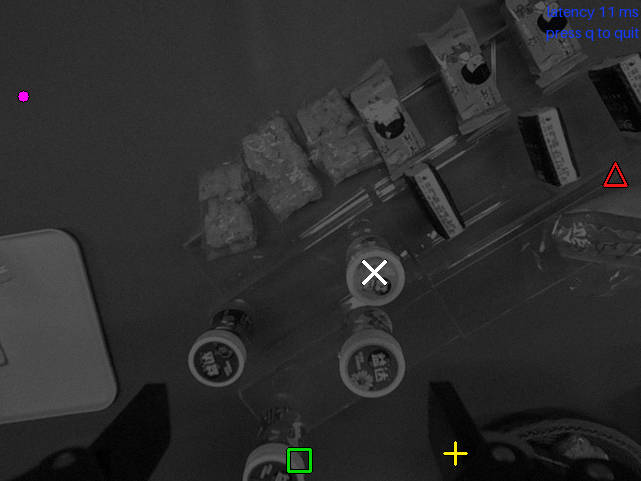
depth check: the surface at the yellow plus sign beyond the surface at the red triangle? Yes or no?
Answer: No.
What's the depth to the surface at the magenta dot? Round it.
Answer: ~22 inches.
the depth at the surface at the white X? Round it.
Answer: ~16 inches.
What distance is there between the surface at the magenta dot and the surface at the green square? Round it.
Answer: ~22 inches.
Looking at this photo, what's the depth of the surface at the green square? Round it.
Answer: ~16 inches.
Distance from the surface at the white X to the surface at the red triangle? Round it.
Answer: ~10 inches.
